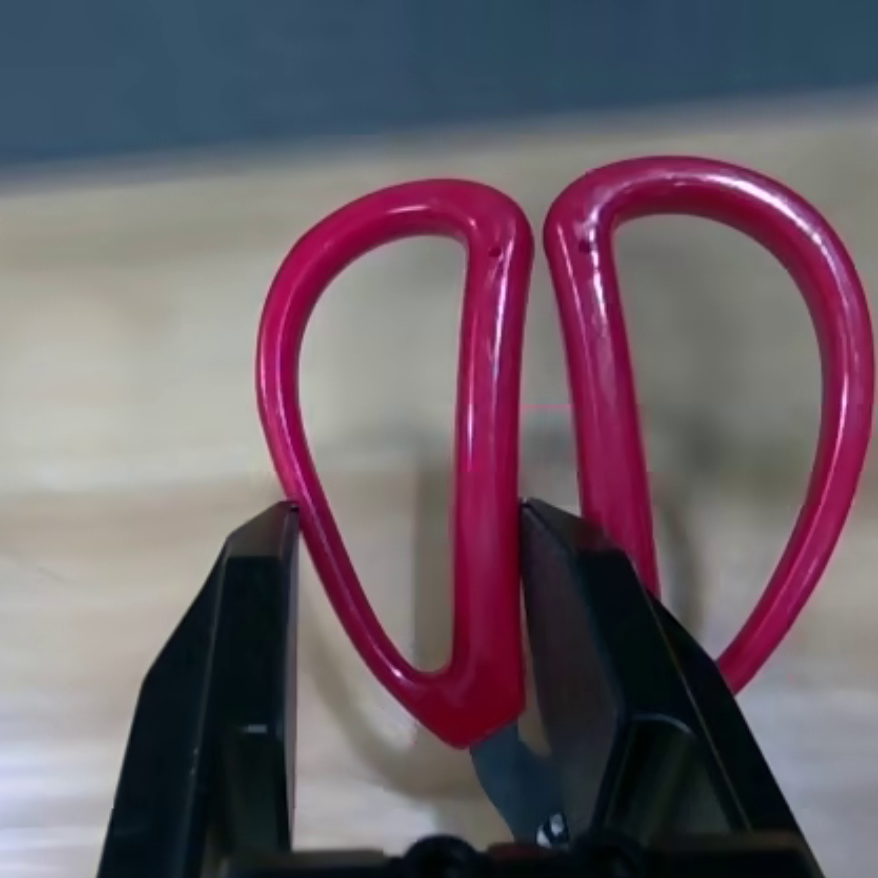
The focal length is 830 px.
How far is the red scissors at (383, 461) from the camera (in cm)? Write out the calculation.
Physical span ≈ 3.9 cm
Opposite edges: (274, 459), (516, 464)
Span in the image = √((516 − 274)² + (464 − 459)²) = 242 px
Depth = focal length × physical span ÷ span in the image = 830 × 3.9 ÷ 242 = 13.4 cm
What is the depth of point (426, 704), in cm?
12.6
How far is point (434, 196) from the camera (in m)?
0.127
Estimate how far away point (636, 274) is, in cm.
17.9
